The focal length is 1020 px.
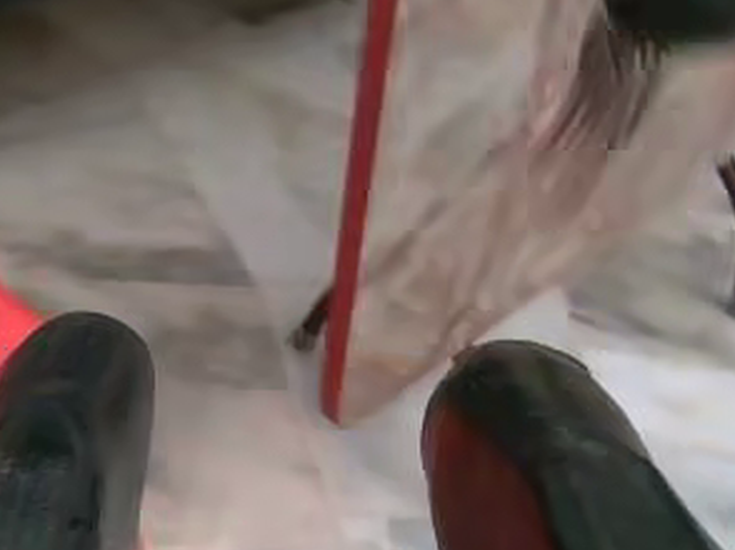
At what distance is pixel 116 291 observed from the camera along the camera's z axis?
1.05 meters

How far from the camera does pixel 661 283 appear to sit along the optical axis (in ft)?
4.08

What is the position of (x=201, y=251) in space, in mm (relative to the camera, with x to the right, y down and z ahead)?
(-189, -25, 1128)

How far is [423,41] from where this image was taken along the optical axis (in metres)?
0.53

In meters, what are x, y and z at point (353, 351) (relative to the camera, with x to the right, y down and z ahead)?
(-0.011, 0.050, 0.652)

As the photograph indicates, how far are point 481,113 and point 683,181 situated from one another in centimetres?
40.7

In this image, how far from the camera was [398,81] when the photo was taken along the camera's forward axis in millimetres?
526

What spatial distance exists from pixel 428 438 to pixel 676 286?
3.901 ft

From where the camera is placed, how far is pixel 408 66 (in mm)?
526

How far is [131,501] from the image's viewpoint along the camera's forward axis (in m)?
0.09

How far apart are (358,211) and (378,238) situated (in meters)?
0.03

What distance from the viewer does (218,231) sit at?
1.16 meters

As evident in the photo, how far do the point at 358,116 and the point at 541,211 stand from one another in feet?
0.85

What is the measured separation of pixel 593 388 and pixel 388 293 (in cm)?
55.3

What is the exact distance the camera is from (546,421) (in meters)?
0.08

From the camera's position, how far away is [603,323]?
117.7cm

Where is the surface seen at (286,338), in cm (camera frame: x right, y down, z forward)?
(-8.8, 6.8, 105.9)
